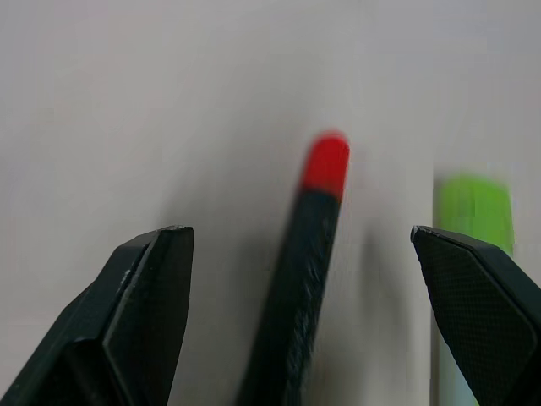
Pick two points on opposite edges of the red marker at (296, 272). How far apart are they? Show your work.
Actual span ~ 1.6 cm
Opposite edges: (276, 267), (325, 281)
Span in the image = sqrt((325 - 276)**2 + (281 - 267)**2) = 51 px
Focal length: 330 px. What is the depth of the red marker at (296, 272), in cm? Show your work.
Depth = focal length * actual span / span in the image = 330 * 1.6 / 51 = 10.4 cm
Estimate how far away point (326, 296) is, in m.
0.113
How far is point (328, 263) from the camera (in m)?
0.111
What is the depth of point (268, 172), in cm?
13.5
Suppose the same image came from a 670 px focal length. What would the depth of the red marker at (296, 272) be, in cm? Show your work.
Depth = focal length * actual span / span in the image = 670 * 1.6 / 51 = 21.0 cm
